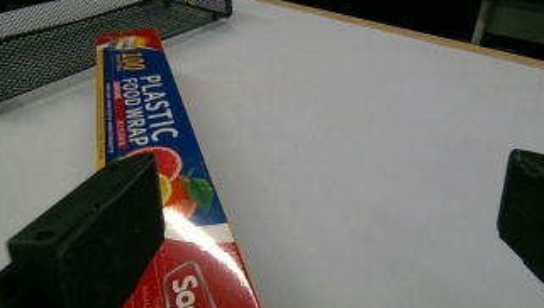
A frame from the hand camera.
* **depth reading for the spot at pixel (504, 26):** 1530 mm
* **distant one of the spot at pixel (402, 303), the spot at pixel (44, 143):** The spot at pixel (44, 143)
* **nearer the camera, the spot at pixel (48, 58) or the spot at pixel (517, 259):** The spot at pixel (517, 259)
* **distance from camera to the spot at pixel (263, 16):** 527 mm
